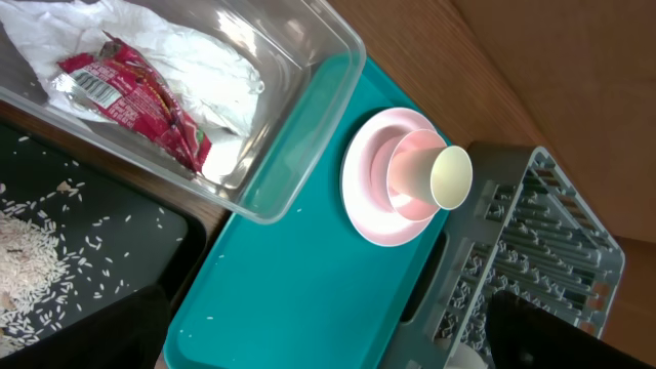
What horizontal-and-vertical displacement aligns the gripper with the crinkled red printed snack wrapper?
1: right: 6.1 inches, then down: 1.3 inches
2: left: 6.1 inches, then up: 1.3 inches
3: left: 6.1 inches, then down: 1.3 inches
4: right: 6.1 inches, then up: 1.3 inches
2: left: 6.1 inches, then up: 1.3 inches
